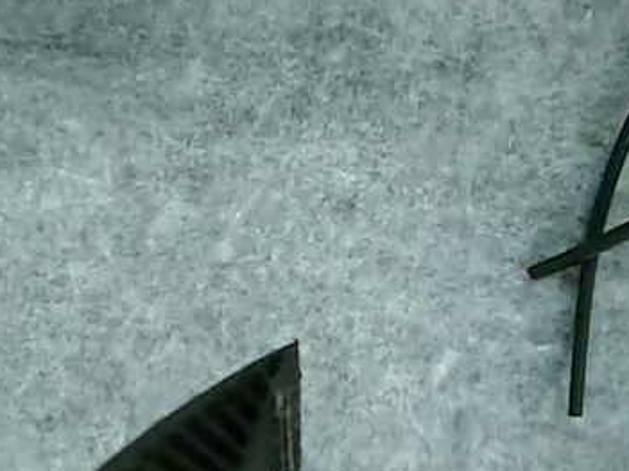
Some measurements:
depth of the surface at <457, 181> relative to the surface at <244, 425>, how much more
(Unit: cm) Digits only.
7.3
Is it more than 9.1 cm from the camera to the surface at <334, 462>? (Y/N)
Y.
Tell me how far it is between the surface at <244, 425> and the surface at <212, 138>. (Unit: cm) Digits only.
9.2
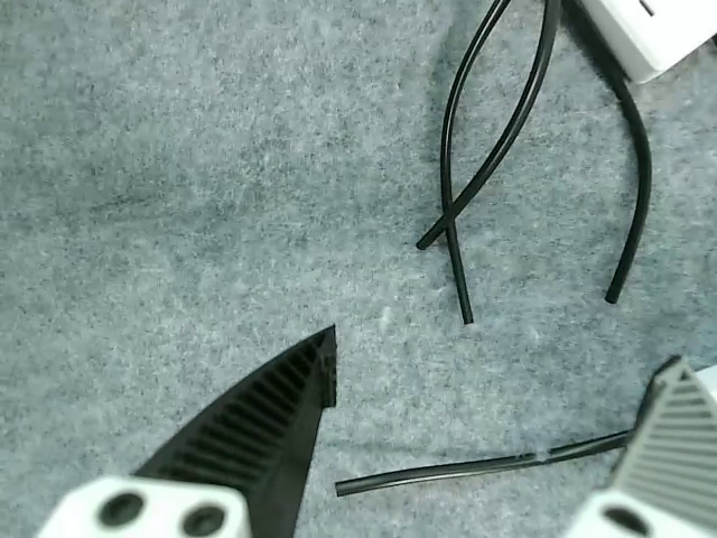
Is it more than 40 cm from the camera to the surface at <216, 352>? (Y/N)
N.
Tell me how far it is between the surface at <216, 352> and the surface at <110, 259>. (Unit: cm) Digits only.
5.9
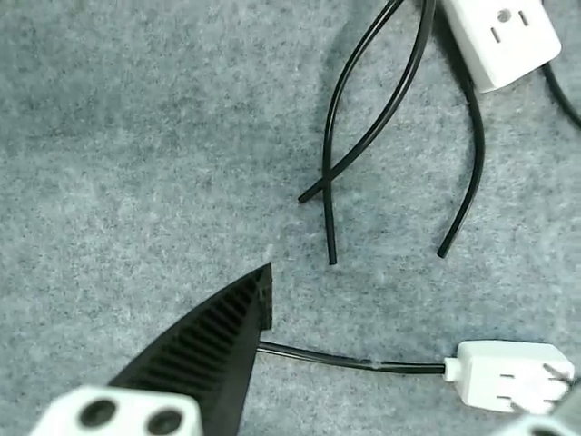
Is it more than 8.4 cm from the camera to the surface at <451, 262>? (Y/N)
Y.
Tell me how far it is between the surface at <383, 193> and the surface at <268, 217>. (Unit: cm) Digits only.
5.7
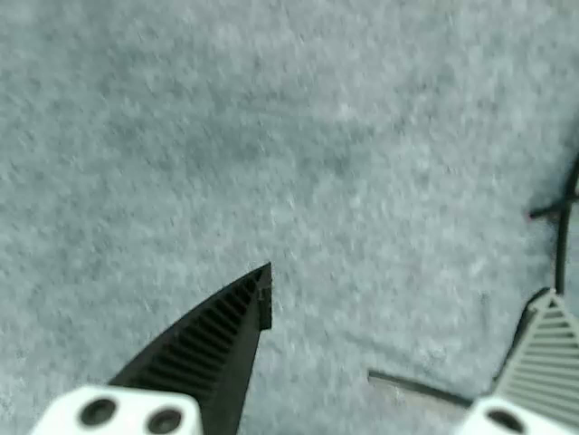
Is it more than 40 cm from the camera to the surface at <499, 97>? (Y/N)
N.
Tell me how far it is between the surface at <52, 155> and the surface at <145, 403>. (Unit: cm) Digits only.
17.6
